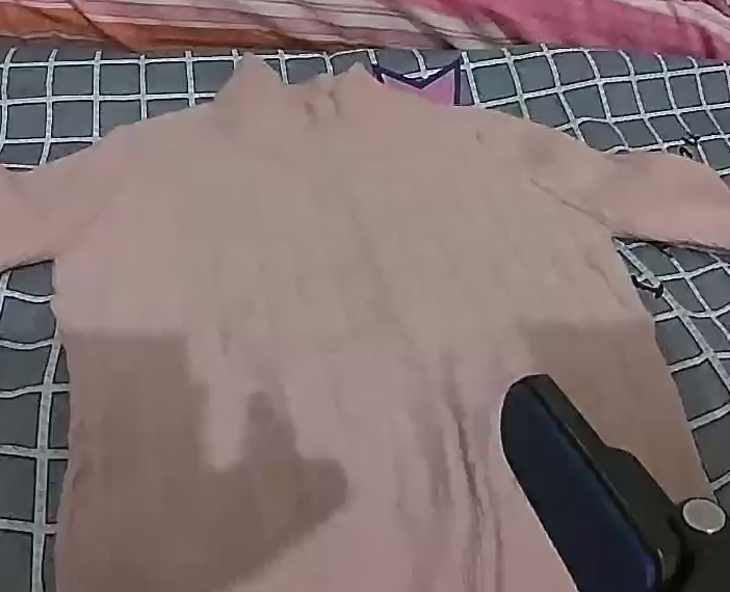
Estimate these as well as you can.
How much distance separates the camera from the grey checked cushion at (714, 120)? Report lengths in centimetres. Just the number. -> 57.4
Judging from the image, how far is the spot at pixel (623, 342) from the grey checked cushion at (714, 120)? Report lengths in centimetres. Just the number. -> 35.5
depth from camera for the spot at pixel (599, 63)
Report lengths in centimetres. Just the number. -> 56.9
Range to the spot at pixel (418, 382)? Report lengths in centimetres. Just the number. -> 33.2
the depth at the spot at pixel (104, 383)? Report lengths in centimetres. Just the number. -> 30.8
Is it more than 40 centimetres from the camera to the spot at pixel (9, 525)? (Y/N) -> N
